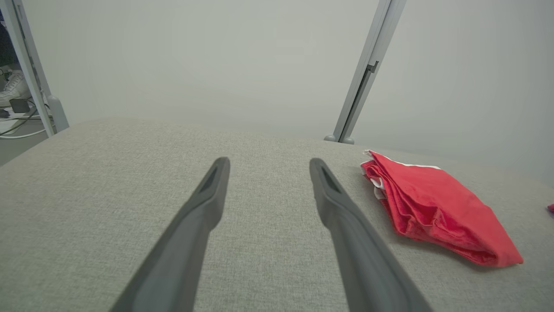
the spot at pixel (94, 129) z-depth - 37 centimetres
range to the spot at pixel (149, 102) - 69 centimetres
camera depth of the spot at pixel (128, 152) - 31 centimetres
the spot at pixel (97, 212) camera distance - 22 centimetres
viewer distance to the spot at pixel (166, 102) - 69 centimetres
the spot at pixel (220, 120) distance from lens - 73 centimetres
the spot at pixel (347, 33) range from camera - 58 centimetres
